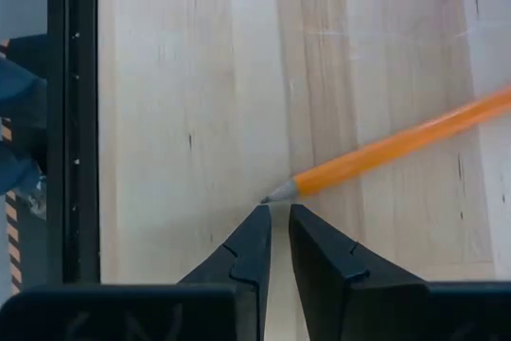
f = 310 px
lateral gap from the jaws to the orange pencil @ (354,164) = Right: 2.4 cm.
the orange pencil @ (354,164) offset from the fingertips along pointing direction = 0.8 cm.
